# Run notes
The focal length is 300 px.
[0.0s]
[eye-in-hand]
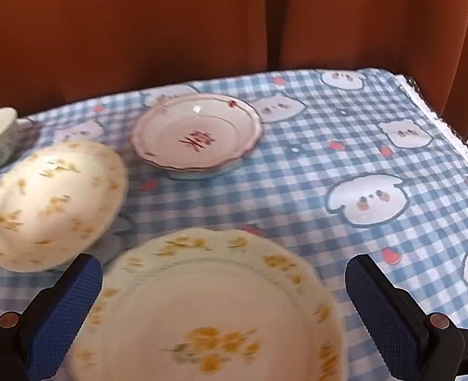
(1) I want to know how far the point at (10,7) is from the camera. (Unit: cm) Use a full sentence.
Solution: The z-distance from the camera to the point at (10,7) is 31.8 cm.
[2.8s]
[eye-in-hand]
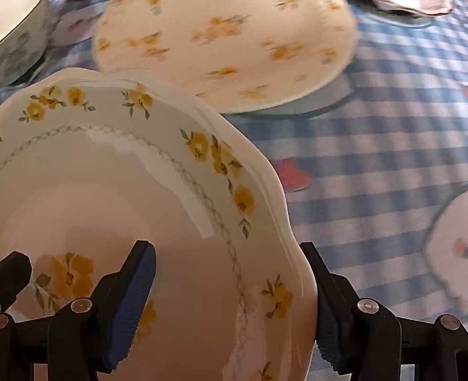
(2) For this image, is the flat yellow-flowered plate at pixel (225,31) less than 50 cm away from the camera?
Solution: yes
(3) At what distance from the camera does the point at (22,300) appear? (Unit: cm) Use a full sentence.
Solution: The range from the camera to the point at (22,300) is 12.3 cm.
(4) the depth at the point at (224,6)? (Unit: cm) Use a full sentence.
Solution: The camera sees the point at (224,6) at a depth of 23.1 cm.
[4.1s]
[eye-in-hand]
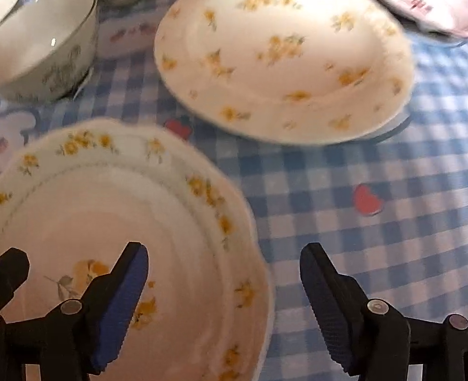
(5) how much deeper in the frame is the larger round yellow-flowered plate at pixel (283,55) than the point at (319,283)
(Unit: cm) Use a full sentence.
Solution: The front-to-back separation from the point at (319,283) back to the larger round yellow-flowered plate at pixel (283,55) is 13.0 cm.
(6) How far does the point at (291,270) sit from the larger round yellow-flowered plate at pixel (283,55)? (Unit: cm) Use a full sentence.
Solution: The vector from the larger round yellow-flowered plate at pixel (283,55) to the point at (291,270) has a length of 16.6 cm.
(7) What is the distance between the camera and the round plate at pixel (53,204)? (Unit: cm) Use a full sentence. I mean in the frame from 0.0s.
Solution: Measured from the camera, the round plate at pixel (53,204) is 32.3 cm away.
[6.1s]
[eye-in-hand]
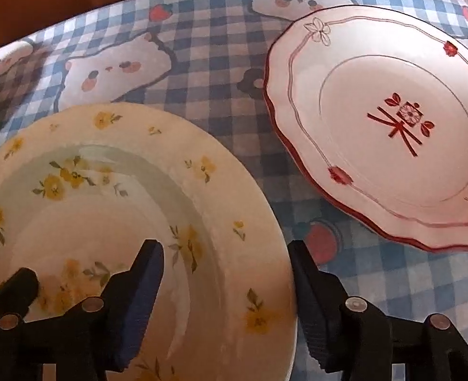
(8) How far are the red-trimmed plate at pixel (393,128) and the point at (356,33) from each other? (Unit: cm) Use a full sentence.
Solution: The Euclidean distance from the red-trimmed plate at pixel (393,128) to the point at (356,33) measures 7.3 cm.
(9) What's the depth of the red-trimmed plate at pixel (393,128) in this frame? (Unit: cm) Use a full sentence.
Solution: The estimated depth of the red-trimmed plate at pixel (393,128) from the camera is 15.7 cm.
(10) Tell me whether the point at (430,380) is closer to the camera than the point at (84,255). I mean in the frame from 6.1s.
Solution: yes
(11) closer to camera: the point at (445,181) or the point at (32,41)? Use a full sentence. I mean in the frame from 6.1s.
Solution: In the depth comparison of the point at (445,181) and the point at (32,41), the closer one is the point at (445,181).
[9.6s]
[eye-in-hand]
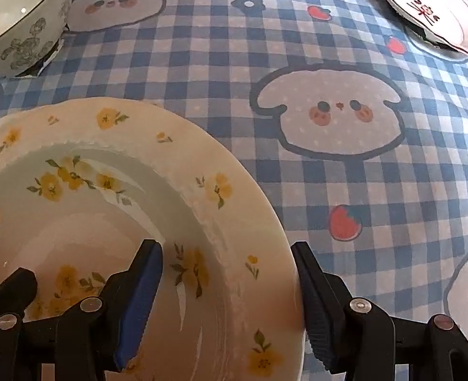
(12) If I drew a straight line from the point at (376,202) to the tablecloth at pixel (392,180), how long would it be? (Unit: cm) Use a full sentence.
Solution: The point at (376,202) and the tablecloth at pixel (392,180) are 2.2 cm apart.
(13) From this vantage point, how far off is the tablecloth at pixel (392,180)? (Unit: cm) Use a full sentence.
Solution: Relative to the camera, the tablecloth at pixel (392,180) sits at a depth of 18.1 cm.
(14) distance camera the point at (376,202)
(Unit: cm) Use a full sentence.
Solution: The point at (376,202) lies at roughly 17.5 cm from the camera.
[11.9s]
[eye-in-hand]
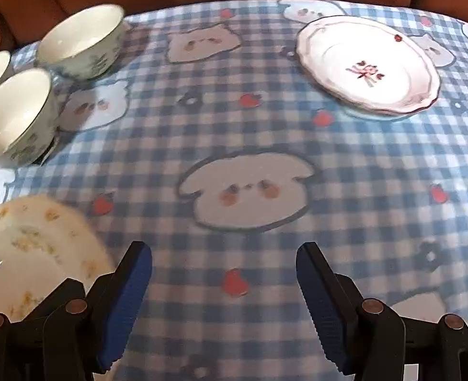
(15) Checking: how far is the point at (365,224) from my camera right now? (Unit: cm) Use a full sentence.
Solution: The z-distance from the camera to the point at (365,224) is 23.4 cm.
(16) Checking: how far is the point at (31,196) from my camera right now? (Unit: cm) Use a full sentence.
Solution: The point at (31,196) has a depth from the camera of 21.8 cm.
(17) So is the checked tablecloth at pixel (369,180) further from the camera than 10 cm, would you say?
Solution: yes
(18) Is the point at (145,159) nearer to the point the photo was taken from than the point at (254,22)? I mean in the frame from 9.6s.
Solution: yes
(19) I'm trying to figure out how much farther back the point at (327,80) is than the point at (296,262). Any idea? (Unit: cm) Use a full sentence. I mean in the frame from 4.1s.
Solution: The front-to-back separation from the point at (296,262) back to the point at (327,80) is 3.6 cm.
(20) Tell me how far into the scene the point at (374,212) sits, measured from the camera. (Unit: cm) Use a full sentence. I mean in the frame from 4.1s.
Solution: From the lens, the point at (374,212) is about 17.9 cm away.
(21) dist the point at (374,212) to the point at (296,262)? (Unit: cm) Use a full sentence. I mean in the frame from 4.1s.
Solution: The real-world distance between the point at (374,212) and the point at (296,262) is approximately 6.2 cm.
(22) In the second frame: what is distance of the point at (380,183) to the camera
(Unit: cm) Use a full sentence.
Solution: Relative to the camera, the point at (380,183) sits at a depth of 17.7 cm.
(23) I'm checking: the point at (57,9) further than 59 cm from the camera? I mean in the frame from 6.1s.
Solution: no
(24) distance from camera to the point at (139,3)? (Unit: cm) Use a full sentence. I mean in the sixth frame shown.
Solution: Relative to the camera, the point at (139,3) sits at a depth of 39.6 cm.
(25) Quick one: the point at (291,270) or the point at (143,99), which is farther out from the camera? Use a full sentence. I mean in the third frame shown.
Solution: Between the point at (143,99) and the point at (291,270), the more distant from the lens is the point at (143,99).
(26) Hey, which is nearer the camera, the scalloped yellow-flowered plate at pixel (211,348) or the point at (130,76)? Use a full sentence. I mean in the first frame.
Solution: Measured from the camera, the closer of the scalloped yellow-flowered plate at pixel (211,348) and the point at (130,76) is the scalloped yellow-flowered plate at pixel (211,348).
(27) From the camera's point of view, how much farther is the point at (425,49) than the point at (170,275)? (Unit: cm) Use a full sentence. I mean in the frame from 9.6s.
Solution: Along the optical axis, the point at (425,49) is offset behind the point at (170,275) by 10.6 cm.
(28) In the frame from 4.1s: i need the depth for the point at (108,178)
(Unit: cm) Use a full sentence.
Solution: From where the picture was taken, the point at (108,178) is about 17.8 cm away.
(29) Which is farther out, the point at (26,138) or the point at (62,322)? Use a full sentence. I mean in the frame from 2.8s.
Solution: Ranking the point at (26,138) and the point at (62,322) by depth, the farther comes out as the point at (26,138).
